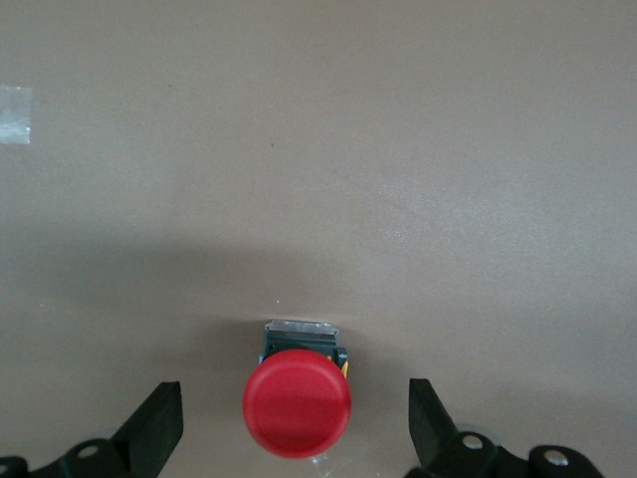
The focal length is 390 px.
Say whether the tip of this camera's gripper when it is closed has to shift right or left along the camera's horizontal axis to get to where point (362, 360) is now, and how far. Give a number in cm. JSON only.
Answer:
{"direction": "right", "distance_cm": 3.2}

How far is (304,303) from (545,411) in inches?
5.77

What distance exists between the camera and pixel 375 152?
0.675ft

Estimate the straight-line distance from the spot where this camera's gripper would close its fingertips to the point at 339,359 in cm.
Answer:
2.3

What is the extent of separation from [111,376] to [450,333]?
182 mm

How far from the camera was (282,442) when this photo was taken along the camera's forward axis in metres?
0.135

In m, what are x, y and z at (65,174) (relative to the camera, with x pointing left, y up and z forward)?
(0.135, 0.036, 0.201)

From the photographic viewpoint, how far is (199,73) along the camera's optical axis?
0.664 ft

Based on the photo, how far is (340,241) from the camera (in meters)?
0.205

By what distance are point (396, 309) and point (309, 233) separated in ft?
0.203

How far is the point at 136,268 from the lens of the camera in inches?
7.97

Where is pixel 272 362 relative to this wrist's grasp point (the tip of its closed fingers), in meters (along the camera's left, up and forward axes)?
(0.007, 0.020, -0.028)

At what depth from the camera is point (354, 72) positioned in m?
0.205

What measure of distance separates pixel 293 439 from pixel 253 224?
0.108 metres

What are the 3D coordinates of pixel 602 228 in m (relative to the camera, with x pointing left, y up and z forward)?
(-0.155, 0.008, 0.211)

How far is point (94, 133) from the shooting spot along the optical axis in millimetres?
201

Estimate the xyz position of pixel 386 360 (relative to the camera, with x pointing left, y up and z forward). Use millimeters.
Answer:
(-35, -63, 207)

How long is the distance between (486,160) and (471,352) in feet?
0.341

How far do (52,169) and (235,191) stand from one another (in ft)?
0.316

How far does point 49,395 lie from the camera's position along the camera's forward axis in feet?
0.658

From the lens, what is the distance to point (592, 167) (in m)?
0.210

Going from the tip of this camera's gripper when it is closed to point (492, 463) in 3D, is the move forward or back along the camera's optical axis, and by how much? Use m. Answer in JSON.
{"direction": "back", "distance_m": 0.068}
